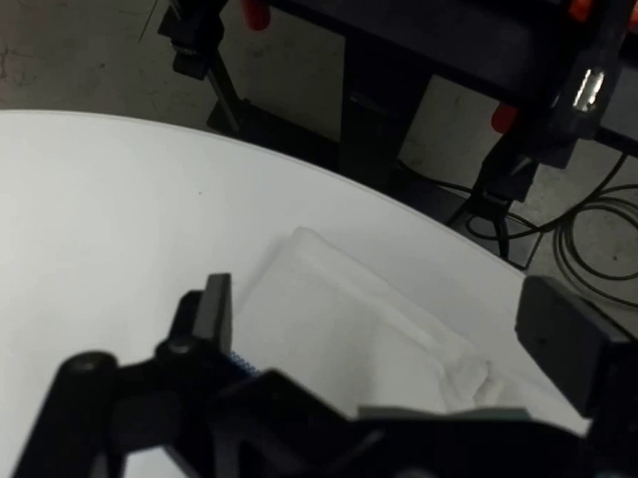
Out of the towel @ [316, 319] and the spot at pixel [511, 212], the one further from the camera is the spot at pixel [511, 212].
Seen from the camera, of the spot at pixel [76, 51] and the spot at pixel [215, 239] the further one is the spot at pixel [76, 51].
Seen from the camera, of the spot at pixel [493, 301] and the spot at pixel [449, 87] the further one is the spot at pixel [449, 87].
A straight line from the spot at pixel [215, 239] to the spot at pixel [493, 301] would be 5 in long.
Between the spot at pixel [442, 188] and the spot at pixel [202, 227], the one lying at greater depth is the spot at pixel [442, 188].
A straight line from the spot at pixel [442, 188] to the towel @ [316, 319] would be 31 in long.
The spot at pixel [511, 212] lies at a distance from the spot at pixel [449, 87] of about 11 in.
